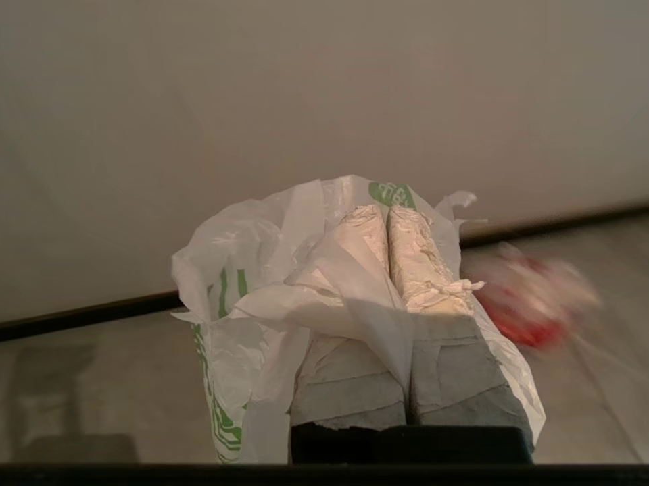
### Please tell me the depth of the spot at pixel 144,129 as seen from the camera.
Roughly 641 millimeters

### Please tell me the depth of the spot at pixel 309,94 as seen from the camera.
Roughly 634 millimeters

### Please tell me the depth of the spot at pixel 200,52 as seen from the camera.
Roughly 573 millimeters

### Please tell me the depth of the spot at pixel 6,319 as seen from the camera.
Roughly 902 millimeters

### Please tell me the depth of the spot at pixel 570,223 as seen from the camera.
Roughly 936 millimeters

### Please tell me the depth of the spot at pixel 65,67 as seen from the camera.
Roughly 565 millimeters

